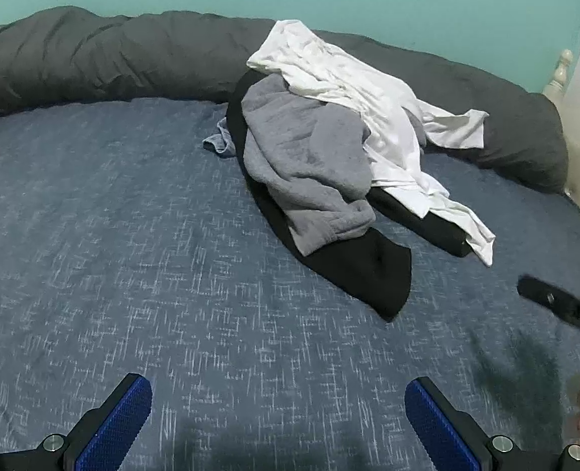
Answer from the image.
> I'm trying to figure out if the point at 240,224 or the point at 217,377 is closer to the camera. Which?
the point at 217,377
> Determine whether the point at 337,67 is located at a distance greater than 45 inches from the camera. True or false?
false
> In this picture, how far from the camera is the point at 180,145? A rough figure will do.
approx. 17 inches
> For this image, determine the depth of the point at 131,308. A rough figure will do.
approx. 9 inches
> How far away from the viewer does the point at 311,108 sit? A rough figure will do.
approx. 17 inches
